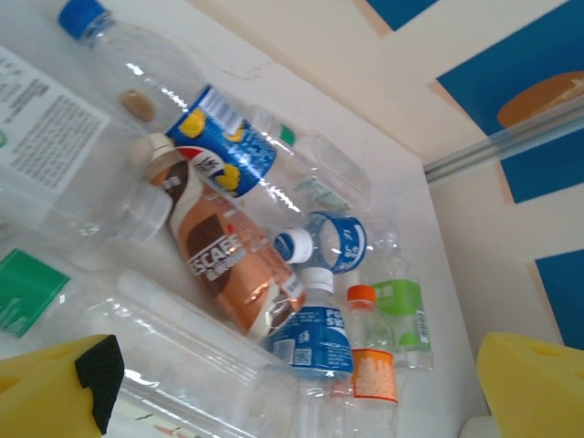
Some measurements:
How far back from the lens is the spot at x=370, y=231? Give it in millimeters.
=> ~366 millimeters
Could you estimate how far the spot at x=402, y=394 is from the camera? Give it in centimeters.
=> ~42.6 centimeters
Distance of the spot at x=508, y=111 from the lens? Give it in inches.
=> ~25.0 inches
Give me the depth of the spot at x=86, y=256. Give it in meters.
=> ~0.223 meters
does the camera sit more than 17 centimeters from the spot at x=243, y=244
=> yep
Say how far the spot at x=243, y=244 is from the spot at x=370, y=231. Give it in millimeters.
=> ~164 millimeters
